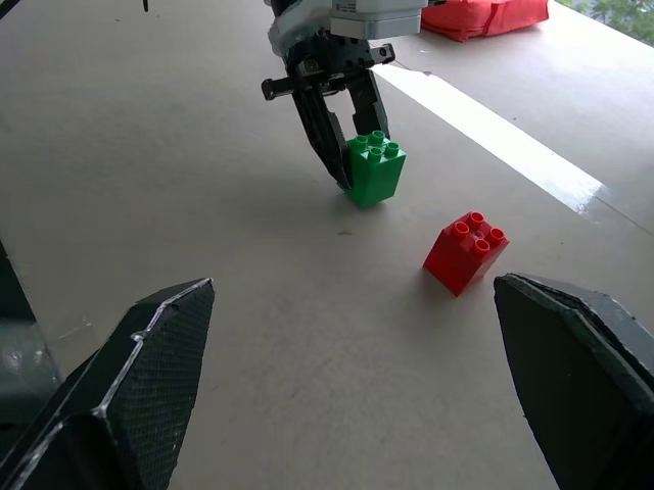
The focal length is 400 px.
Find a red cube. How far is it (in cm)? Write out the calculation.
Position in the image: (468, 245)
Edge pixels: (440, 280), (487, 222)
Size in pixels = √((487 - 440)² + (280 - 222)²) = 75 px
Physical size ≈ 4.5 cm
Depth = focal length × physical size / size in pixels = 400 × 4.5 / 75 = 24.0 cm
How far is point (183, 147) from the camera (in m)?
0.310
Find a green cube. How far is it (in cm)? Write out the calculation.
Position in the image: (378, 158)
Edge pixels: (372, 205), (379, 131)
Size in pixels = √((379 - 372)² + (205 - 131)²) = 74 px
Physical size ≈ 5.1 cm
Depth = focal length × physical size / size in pixels = 400 × 5.1 / 74 = 27.6 cm
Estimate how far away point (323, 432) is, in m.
0.192
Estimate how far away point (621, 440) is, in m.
0.057
